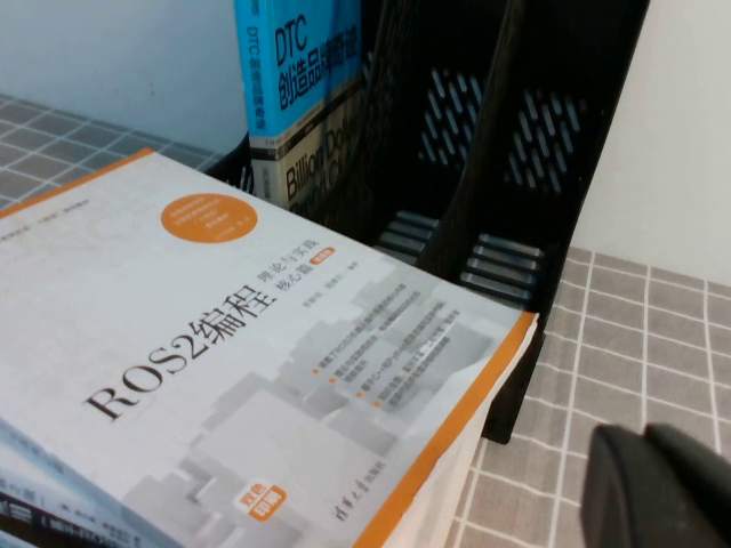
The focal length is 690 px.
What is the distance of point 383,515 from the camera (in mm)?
240

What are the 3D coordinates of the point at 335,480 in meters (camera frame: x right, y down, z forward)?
(-0.010, 0.069, 0.250)

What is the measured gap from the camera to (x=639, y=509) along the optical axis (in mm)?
87

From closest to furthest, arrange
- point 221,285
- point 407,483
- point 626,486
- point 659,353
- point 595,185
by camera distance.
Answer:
point 626,486, point 407,483, point 221,285, point 659,353, point 595,185

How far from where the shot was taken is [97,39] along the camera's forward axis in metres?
0.642

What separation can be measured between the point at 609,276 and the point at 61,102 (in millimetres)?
550

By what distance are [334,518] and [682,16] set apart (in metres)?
0.442

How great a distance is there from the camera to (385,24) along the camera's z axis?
18.35 inches

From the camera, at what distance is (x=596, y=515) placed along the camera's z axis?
111mm

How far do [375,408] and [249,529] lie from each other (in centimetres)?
7.1

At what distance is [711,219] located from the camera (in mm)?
571

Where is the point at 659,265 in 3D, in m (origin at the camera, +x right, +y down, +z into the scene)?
(0.258, -0.020, 0.608)

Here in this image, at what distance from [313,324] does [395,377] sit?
0.047 meters

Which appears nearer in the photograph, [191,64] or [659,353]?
[659,353]

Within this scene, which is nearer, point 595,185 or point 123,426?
point 123,426

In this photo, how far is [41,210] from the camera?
0.363m

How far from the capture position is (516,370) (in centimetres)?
39.4
